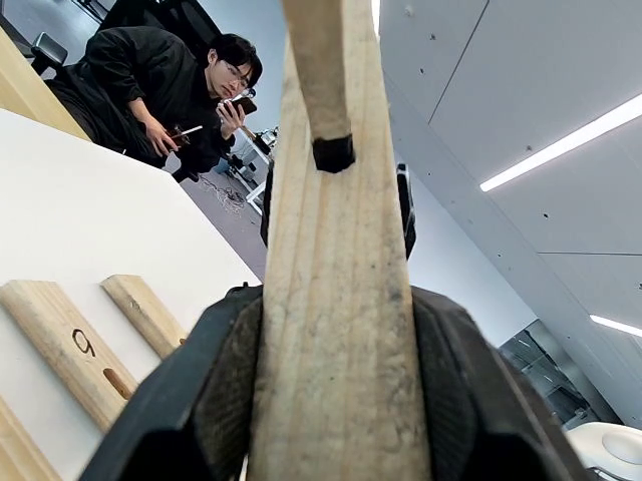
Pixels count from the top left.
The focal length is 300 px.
Taking 0.4 m as the threshold, is point (82, 70) beyond it from the camera? Answer yes or no.
Answer:
yes
From the camera, how far is point (311, 419)?
Answer:
about 0.069 m
How far is point (371, 152) from me, looking through this camera?
Answer:
about 0.094 m
